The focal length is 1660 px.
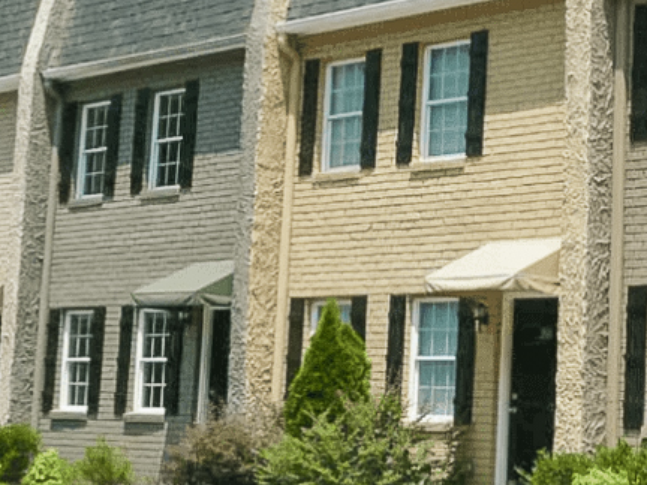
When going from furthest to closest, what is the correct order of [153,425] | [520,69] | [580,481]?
[153,425], [520,69], [580,481]

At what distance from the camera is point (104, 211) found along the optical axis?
1085 inches

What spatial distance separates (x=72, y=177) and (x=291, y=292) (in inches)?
235

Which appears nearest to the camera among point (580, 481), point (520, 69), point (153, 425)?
point (580, 481)

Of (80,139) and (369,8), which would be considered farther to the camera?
(80,139)

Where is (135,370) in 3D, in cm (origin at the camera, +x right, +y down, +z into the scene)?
(-298, 203, 2640)

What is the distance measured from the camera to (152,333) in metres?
26.4

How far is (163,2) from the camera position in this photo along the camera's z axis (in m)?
26.8

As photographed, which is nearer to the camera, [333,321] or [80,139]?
[333,321]

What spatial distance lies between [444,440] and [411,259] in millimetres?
2547

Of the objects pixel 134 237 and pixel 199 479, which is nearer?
pixel 199 479

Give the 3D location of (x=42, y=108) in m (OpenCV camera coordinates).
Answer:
(-4.80, -2.29, 28.28)

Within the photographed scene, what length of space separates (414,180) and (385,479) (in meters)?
4.66

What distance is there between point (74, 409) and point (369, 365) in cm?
780

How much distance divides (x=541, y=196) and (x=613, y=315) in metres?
2.03

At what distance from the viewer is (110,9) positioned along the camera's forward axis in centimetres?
2782

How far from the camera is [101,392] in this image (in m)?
26.8

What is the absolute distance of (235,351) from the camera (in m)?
23.9

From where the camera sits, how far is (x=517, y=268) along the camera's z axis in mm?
19755

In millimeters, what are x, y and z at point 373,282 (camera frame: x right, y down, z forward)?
(695, 549, 23081)

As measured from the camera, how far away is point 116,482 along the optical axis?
24.5 metres

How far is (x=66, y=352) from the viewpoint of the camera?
2785 cm

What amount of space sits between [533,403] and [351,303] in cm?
328
